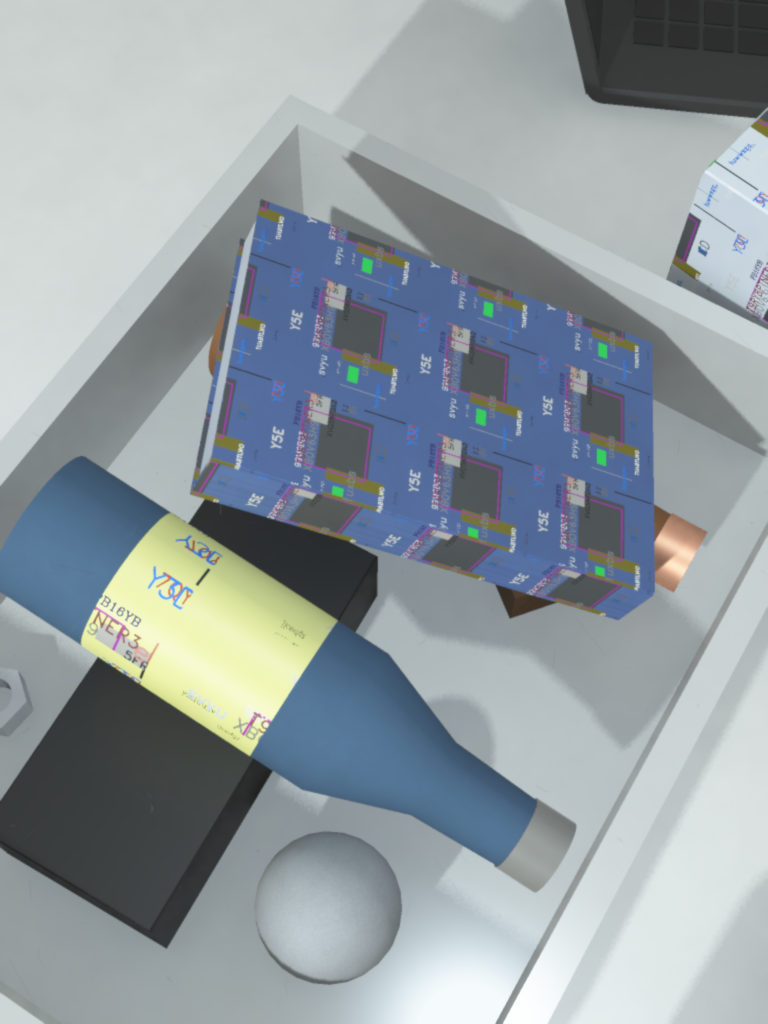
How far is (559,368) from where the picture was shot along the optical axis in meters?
0.567

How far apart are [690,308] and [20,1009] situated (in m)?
0.386

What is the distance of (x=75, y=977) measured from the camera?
540mm

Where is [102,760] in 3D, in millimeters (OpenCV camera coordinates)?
(-110, 97, 530)

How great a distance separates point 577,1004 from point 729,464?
25.5cm

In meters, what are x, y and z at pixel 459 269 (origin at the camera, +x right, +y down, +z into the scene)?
(0.036, -0.117, 0.656)

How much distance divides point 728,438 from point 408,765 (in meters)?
0.253

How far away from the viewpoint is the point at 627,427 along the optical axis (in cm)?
56.8

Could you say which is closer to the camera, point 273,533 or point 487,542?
point 487,542

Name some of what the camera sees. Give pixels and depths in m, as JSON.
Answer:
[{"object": "bottle", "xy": [260, 666], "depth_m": 0.483}]

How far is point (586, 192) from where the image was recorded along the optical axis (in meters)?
0.710

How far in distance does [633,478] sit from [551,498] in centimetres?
4.3

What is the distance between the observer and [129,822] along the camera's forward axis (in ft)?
1.705

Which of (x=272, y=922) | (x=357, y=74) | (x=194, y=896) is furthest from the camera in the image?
(x=357, y=74)

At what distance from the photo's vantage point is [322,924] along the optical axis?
497mm

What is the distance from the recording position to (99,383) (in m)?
0.584

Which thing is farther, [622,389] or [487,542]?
[622,389]

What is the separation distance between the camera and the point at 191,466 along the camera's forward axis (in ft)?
2.088
